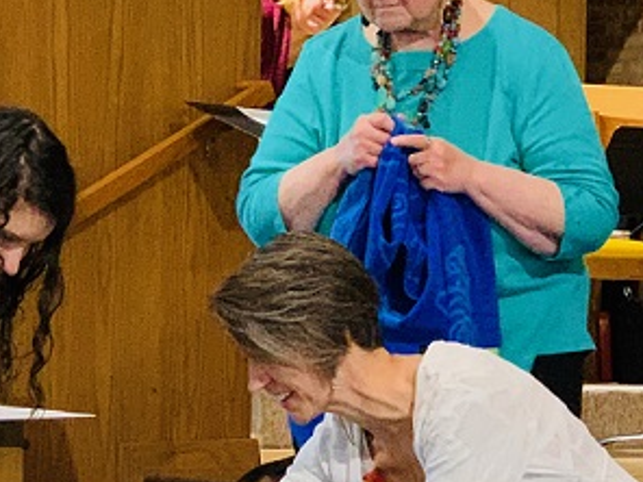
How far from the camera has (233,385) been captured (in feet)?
17.8

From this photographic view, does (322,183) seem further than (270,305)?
Yes

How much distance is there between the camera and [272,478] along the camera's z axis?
494 centimetres

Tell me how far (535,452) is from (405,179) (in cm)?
68

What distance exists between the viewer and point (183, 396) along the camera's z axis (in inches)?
209

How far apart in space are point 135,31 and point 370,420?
8.13ft

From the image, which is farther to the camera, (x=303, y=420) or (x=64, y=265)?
(x=64, y=265)

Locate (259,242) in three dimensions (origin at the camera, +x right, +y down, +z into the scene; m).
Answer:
(-0.09, 0.00, 3.59)

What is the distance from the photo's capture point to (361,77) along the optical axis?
3521 mm

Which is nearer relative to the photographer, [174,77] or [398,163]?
[398,163]

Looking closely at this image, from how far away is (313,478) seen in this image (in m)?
3.08

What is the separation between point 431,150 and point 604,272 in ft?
14.3

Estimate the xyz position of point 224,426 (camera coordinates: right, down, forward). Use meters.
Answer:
(-0.22, 0.43, 5.42)

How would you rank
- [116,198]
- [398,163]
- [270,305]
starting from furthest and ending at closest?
1. [116,198]
2. [398,163]
3. [270,305]

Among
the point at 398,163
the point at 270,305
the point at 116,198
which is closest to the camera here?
the point at 270,305

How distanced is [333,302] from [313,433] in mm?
552

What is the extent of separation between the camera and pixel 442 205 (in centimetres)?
336

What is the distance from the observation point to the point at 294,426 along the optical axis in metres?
3.36

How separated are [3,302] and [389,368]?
50 cm

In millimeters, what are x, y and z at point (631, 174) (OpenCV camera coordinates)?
(827, -176, 6306)

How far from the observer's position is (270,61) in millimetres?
6819

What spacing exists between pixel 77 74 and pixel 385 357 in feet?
7.76

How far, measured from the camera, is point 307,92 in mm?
3594
